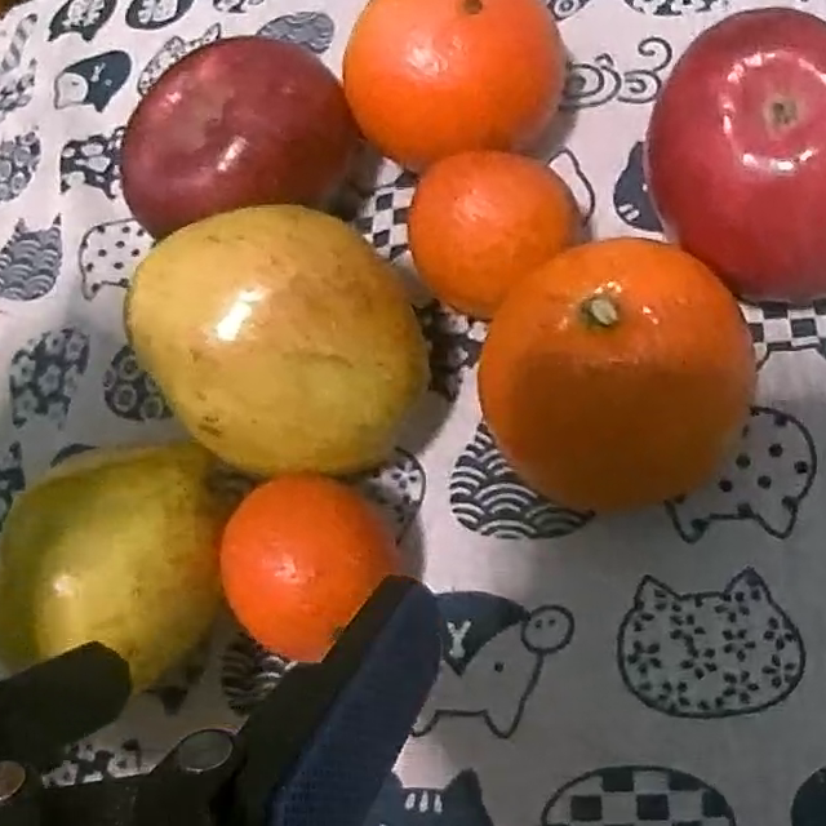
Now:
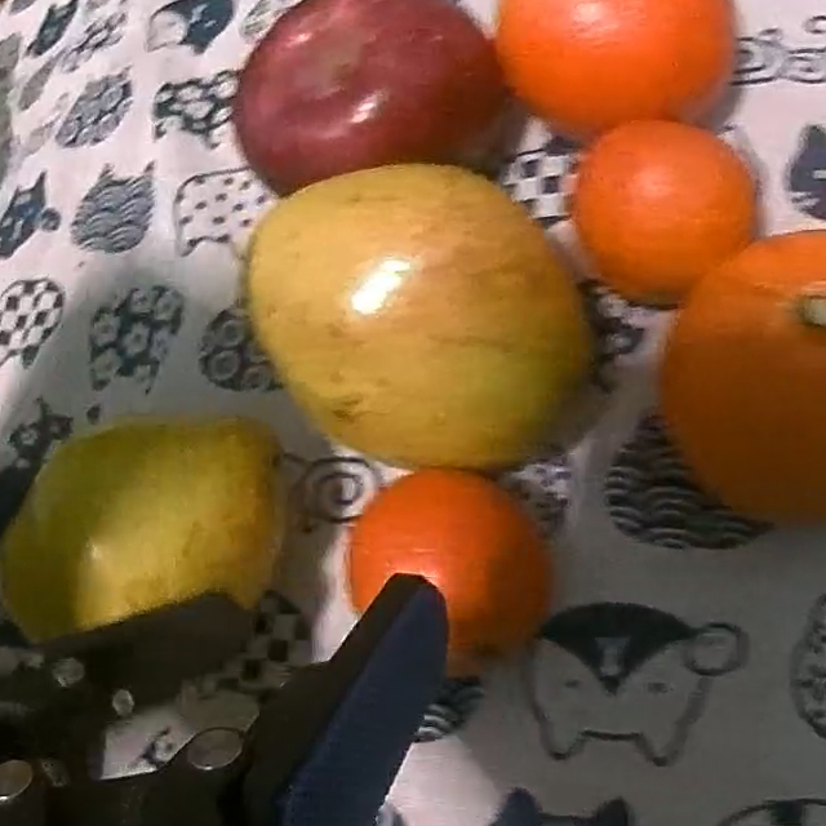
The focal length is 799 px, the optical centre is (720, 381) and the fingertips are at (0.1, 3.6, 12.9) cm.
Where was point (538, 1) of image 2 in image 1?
[378, 48]
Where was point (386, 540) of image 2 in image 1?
[251, 537]
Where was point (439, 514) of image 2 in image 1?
[293, 512]
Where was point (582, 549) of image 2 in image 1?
[430, 543]
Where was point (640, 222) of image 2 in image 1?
[463, 244]
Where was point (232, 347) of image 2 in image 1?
[131, 381]
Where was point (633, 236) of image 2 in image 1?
[457, 257]
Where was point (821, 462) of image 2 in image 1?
[620, 452]
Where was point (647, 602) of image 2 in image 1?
[487, 588]
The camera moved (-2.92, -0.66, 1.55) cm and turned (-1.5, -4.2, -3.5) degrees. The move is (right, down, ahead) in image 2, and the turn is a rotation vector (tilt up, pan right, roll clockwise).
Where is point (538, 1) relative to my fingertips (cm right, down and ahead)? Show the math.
In image 1: (378, 48)
Lens distortion: too large to triangulate
Estimated depth ≈ 17.9 cm
Right of the camera ≈ -4.5 cm
Down from the camera ≈ -9.4 cm
Offset = (right, down, depth) − fingertips = (-4.5, -9.4, 17.9) − (0.1, 3.6, 12.9) = (-4.6, -13.0, 5.0) cm
Between the fingers? no
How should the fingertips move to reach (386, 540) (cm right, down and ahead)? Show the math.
In image 1: (251, 537)
Lens distortion: too large to triangulate
Estimated depth ≈ 14.6 cm
Right of the camera ≈ -6.6 cm
Down from the camera ≈ 3.1 cm
Offset = (right, down, depth) − fingertips = (-6.6, 3.1, 14.6) − (0.1, 3.6, 12.9) = (-6.7, -0.5, 1.7) cm
Between the fingers? no
